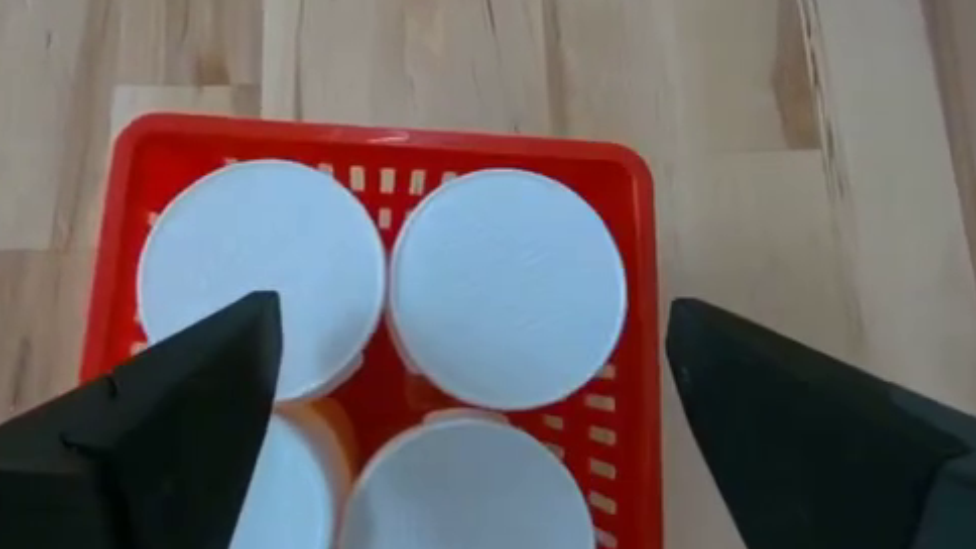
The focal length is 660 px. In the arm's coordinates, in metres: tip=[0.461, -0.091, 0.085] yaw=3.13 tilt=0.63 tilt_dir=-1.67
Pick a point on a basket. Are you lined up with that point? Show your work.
Basket: pixel (392, 162)
Going straight down, the gripper lands at: (484, 333)
Offset right in the picture ≈ -0.016 m
Offset up in the picture ≈ 0.034 m
Picture right, in the arm's axes = (cos(yaw), sin(yaw)) = (cos(3.13), sin(3.13)) = (-1.000, 0.012)
Picture up, in the arm's axes = (-sin(yaw), cos(yaw)) = (-0.012, -1.000)
Move = offset right × picture right + offset up × picture up = -0.016 × (-1.000, 0.012) + 0.034 × (-0.012, -1.000) = (0.016, -0.034) m
New position = tip + move = (0.461, -0.091) + (0.016, -0.034) = (0.477, -0.125) m
Length of the move = √(0.016² + (-0.034)²) = 0.038 m
Lined up (within 0.02 m)? 0.038 ≥ 0.02, so no
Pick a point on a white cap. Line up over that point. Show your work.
White cap: pixel (509, 283)
Going straight down, the gripper lands at: (484, 333)
Offset right in the picture ≈ 0.004 m
Offset up in the picture ≈ 0.008 m
Picture right, in the arm's axes = (cos(yaw), sin(yaw)) = (cos(3.13), sin(3.13)) = (-1.000, 0.012)
Picture up, in the arm's axes = (-sin(yaw), cos(yaw)) = (-0.012, -1.000)
Move = offset right × picture right + offset up × picture up = 0.004 × (-1.000, 0.012) + 0.008 × (-0.012, -1.000) = (-0.004, -0.008) m
New position = tip + move = (0.461, -0.091) + (-0.004, -0.008) = (0.457, -0.099) m
Length of the move = √((-0.004)² + (-0.008)²) = 0.009 m
Lined up already (within 0.02 m)? 0.009 < 0.02, so yes
